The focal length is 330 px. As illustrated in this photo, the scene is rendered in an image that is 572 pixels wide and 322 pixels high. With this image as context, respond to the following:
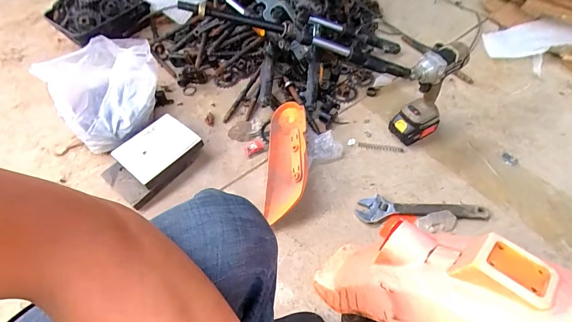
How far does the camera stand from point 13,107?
3.566 feet

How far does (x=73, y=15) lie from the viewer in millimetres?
1116

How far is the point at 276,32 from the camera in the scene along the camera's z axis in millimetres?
1006

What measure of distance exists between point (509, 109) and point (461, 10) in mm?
538

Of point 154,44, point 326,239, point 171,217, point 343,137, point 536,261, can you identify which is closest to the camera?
point 171,217

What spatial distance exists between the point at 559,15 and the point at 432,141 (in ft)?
2.138

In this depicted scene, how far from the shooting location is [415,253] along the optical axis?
1.164 ft

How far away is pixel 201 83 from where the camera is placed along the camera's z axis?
1059 millimetres

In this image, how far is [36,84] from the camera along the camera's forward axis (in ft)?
3.836

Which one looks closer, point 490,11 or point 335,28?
point 335,28

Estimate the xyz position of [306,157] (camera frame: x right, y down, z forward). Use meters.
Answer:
(0.052, -0.010, 0.827)

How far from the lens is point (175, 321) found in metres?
0.181

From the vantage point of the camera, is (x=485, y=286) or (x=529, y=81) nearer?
(x=485, y=286)

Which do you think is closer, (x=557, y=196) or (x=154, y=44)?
(x=557, y=196)

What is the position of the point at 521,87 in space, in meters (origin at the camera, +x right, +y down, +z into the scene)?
(0.711, -0.223, 0.995)

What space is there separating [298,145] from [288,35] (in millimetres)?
341

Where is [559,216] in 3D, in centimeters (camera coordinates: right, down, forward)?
(61.1, 12.3, 73.6)

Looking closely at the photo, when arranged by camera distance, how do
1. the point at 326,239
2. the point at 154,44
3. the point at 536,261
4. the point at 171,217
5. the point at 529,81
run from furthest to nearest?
the point at 154,44 > the point at 529,81 > the point at 326,239 > the point at 536,261 > the point at 171,217

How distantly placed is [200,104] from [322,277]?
0.748 m

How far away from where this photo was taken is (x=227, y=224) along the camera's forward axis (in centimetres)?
26.5

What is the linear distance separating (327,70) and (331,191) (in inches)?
16.59

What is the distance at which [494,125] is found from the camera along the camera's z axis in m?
0.906

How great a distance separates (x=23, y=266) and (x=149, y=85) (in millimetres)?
867
